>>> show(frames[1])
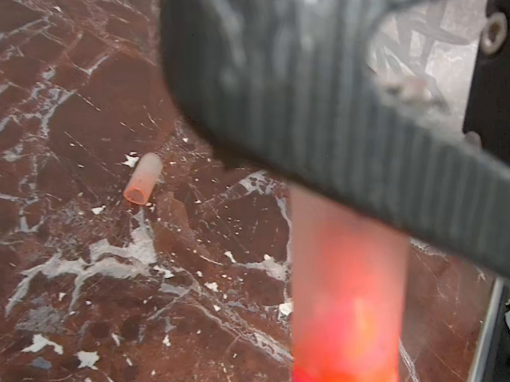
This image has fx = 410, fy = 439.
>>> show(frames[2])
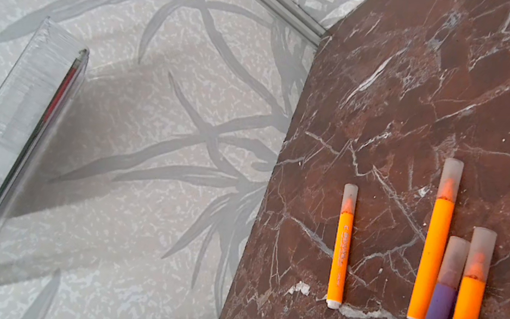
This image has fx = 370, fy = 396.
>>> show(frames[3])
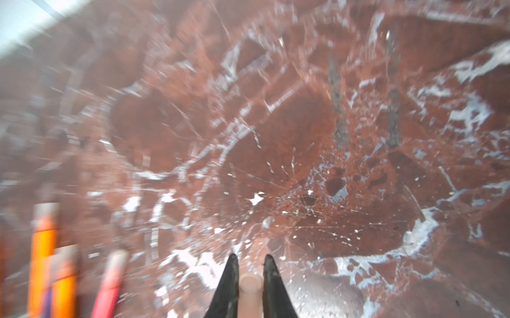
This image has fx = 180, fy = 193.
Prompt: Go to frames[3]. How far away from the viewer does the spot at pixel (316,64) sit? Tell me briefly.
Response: Depth: 18.7 centimeters.

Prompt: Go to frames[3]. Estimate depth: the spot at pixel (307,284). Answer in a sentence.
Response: It's about 15.6 centimeters away.

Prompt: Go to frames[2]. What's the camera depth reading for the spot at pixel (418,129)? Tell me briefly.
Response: 36.7 centimeters.

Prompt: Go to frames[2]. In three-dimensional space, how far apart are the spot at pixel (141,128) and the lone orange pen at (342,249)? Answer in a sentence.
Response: My estimate is 42.9 centimeters.

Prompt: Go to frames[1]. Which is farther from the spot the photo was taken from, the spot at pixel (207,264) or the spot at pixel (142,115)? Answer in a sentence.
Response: It would be the spot at pixel (142,115).

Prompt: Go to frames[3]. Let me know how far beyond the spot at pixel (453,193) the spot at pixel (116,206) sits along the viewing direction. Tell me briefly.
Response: By about 8.8 centimeters.

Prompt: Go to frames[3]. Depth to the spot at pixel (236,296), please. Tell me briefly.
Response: 6.8 centimeters, roughly.

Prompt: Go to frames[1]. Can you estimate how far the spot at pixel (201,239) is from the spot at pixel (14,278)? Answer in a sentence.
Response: I'd say 10.9 centimeters.

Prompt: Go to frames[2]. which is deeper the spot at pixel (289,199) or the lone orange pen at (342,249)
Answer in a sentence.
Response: It's the spot at pixel (289,199).

